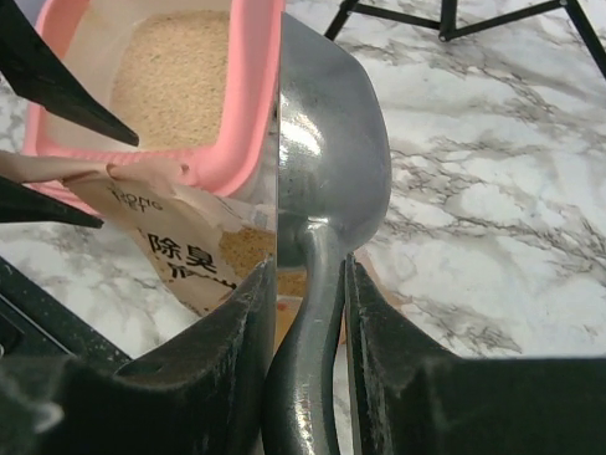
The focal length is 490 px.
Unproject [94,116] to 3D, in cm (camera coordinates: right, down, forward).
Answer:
(-12.4, -6.7, 29.5)

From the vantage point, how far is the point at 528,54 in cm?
57.6

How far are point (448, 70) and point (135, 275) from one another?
44.6cm

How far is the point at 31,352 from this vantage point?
55.0cm

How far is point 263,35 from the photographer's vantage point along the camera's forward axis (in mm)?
529

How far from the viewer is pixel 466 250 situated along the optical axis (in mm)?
496

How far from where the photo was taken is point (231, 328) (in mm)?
94

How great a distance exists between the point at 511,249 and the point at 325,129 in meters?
0.394

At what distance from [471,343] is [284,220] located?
366mm

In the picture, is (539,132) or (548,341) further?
(539,132)

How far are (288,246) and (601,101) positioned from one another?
536 millimetres

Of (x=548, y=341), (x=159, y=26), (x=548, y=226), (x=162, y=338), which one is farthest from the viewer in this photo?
(x=159, y=26)

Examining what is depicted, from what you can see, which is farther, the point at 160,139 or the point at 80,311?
the point at 160,139

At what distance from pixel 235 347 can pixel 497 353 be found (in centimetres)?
42.5

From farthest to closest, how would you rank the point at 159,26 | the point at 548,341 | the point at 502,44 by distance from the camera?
1. the point at 159,26
2. the point at 502,44
3. the point at 548,341

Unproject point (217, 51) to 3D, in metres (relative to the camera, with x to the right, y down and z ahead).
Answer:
(-0.115, -0.238, 0.657)

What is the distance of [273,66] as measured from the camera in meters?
0.532

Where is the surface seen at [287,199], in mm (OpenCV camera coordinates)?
(-5, -9, 152)

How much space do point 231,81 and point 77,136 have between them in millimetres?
237

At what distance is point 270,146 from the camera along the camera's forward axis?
0.591 m

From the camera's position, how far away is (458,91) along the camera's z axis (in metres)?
0.574

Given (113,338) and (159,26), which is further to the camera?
(159,26)

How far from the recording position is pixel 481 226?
0.503 m
